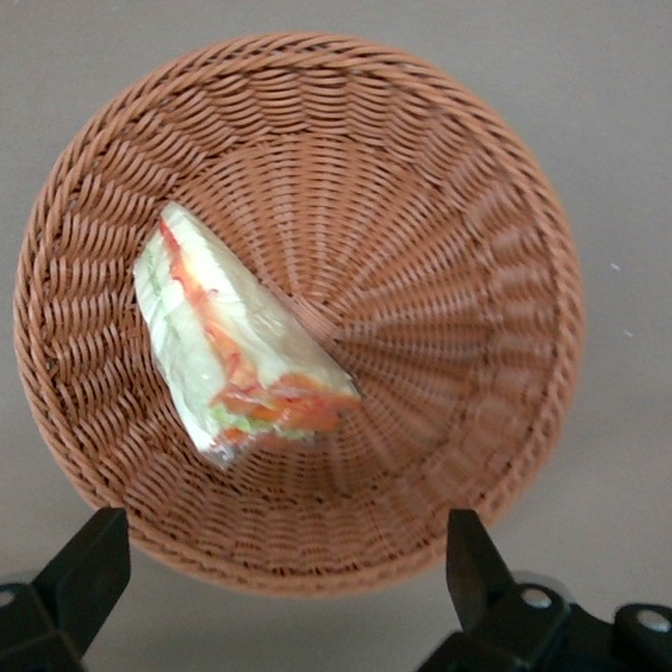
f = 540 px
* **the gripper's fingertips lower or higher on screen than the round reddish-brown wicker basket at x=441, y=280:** lower
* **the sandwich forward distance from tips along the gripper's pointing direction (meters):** 0.070
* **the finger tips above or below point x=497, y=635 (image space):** above
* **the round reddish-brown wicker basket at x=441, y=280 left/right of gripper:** right
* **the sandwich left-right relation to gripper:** left
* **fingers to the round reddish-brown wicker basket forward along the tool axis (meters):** 0.162
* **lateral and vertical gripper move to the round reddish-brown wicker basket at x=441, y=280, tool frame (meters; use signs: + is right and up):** (0.076, 0.062)
